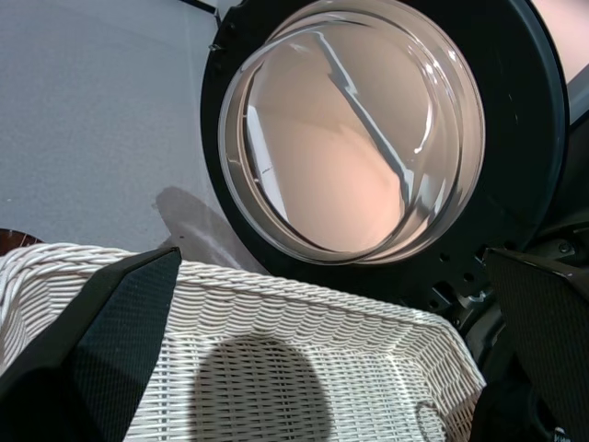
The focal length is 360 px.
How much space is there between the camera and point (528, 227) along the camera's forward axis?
1.076 ft

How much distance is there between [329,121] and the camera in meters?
0.373

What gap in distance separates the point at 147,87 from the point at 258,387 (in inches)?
37.83

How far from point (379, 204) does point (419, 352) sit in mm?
182

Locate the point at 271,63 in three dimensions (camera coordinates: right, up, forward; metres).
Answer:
(-0.022, 0.168, 0.375)

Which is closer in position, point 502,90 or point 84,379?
point 84,379

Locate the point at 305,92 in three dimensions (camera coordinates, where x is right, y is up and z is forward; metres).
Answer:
(0.012, 0.137, 0.377)

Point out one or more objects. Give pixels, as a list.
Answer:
- glass door [360, 130]

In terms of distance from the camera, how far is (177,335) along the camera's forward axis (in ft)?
0.828

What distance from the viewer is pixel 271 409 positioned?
271 millimetres

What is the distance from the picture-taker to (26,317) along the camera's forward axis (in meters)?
0.181

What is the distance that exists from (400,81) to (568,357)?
289mm

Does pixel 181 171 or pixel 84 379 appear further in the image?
pixel 181 171

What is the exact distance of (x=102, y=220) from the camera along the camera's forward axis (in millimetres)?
666

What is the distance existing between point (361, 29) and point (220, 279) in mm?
251

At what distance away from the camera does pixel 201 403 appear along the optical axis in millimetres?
243

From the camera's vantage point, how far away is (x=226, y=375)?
0.263 meters

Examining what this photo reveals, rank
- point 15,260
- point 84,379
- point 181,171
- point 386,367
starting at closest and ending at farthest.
1. point 84,379
2. point 15,260
3. point 386,367
4. point 181,171
